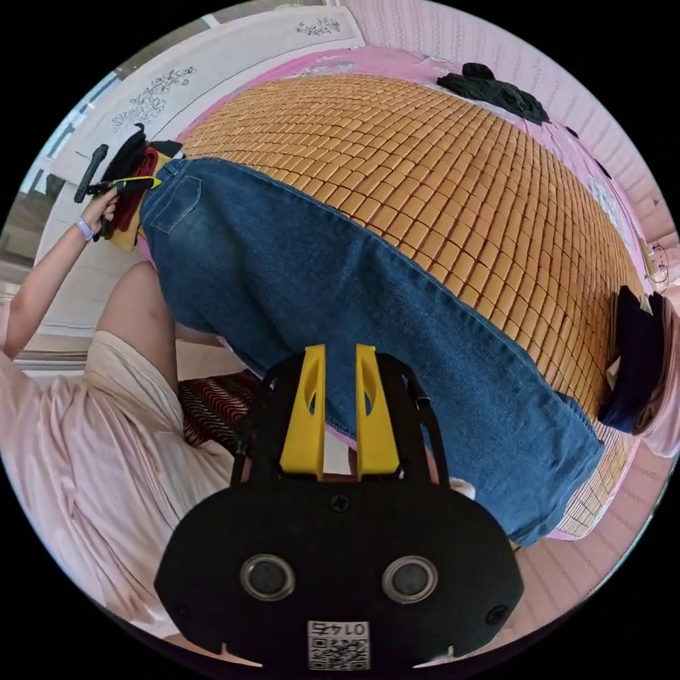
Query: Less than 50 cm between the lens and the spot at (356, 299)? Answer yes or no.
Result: yes
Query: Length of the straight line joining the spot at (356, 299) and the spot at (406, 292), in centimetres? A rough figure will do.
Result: Somewhere around 6 cm.
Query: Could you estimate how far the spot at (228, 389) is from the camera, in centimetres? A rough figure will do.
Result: Maybe 57 cm.
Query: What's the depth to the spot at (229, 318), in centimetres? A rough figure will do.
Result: 27 cm, roughly.
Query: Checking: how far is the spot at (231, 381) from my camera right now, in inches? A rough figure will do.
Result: Looks like 25 in.
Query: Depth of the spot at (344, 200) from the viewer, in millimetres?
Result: Close to 269 mm.
